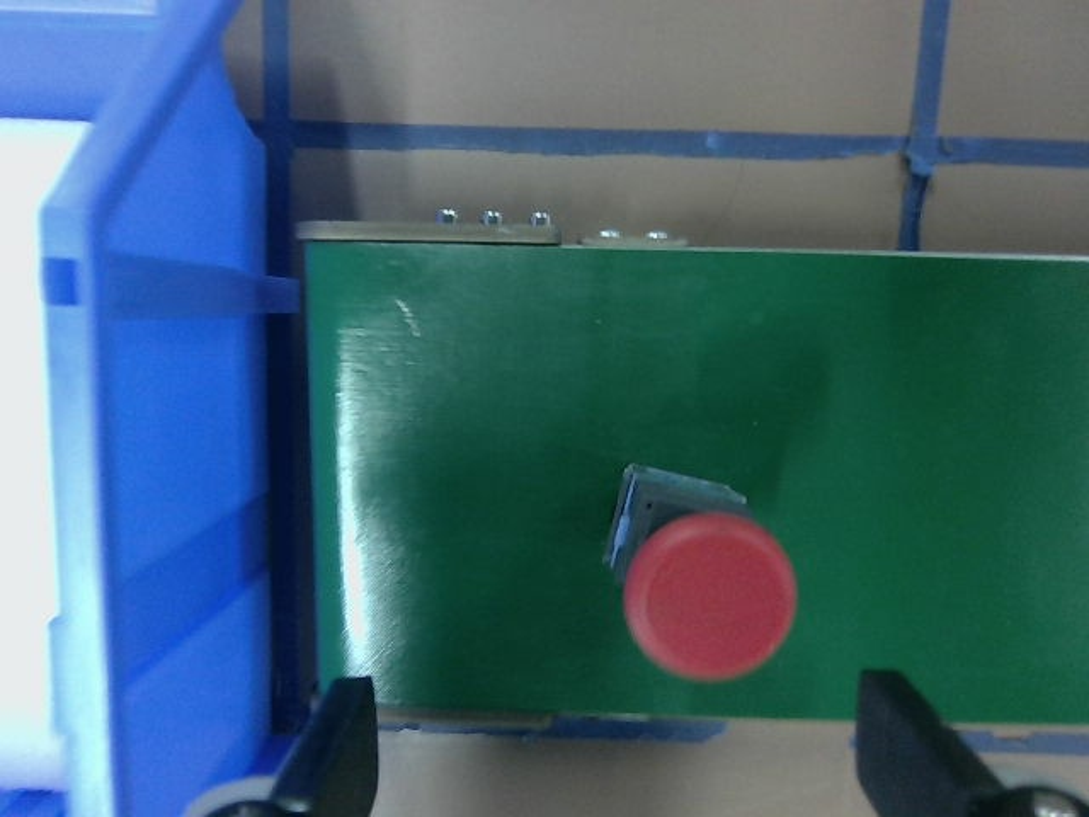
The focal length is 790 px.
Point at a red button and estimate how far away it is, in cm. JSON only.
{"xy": [708, 586], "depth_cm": 18.9}
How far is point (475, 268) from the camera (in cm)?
23.5
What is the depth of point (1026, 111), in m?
0.296
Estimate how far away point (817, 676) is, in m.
0.248
